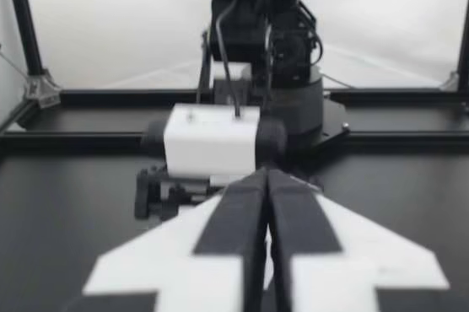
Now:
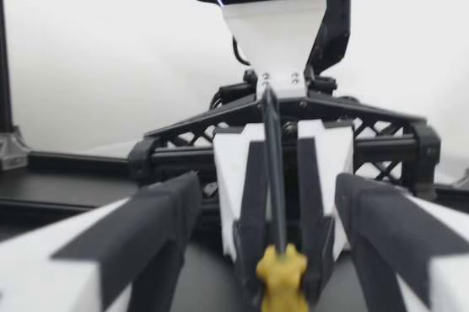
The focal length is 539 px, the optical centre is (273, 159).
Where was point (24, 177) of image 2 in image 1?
[61, 113]
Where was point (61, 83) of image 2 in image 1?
[79, 25]
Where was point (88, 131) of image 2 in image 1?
[108, 68]
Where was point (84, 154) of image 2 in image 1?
[109, 88]
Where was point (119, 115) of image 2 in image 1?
[134, 50]
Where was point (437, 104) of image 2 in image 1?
[421, 14]
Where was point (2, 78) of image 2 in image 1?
[28, 27]
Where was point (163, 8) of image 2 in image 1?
out of view
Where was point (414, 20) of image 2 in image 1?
out of view
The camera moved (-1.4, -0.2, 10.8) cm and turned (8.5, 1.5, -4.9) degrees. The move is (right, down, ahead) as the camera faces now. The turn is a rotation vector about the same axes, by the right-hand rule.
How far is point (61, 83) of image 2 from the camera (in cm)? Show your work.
Same point in image 1: (79, 25)
Lens distortion: small
With the camera's turn undone = (79, 25) rotated by (-8.5, -1.5, 4.9) degrees = (77, 90)
Parallax in x = 77 - 61 = 16 px
Pixels from centre = 77 - 273 = -196 px
Depth = (focal length * move right - pixels from centre * move ahead) / parallax = (539 * (-1.4) - (-196) * 10.8) / 16 = (-754.6 - (-2116.8)) / 16 = 1362.2 / 16 = 85.1 cm
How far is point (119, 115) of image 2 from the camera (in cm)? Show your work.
Same point in image 1: (134, 50)
Lens distortion: small
With the camera's turn undone = (134, 50) rotated by (-8.5, -1.5, 4.9) degrees = (128, 119)
Parallax in x = 128 - 119 = 9 px, too small to triangulate
Depth: about 87.6 cm
